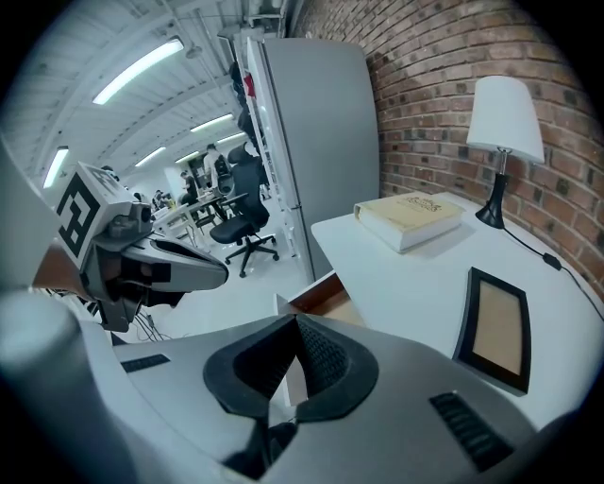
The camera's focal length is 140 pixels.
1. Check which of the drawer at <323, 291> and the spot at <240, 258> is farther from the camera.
spot at <240, 258>
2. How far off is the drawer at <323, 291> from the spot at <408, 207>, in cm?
33.6
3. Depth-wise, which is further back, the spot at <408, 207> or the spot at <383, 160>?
spot at <383, 160>
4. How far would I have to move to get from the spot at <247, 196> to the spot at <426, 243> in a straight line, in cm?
117.8
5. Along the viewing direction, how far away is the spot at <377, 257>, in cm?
22.9
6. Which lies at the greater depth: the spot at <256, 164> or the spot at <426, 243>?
spot at <256, 164>
